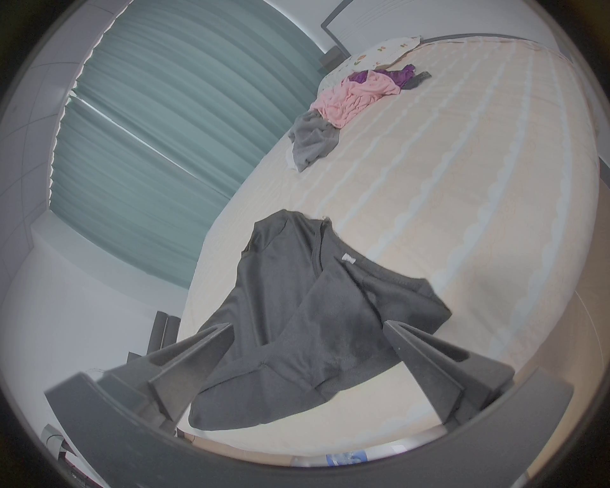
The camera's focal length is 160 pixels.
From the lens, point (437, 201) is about 15cm away.
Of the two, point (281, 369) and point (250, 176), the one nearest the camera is point (281, 369).
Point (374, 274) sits 17cm from the camera.
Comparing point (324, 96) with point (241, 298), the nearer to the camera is point (241, 298).
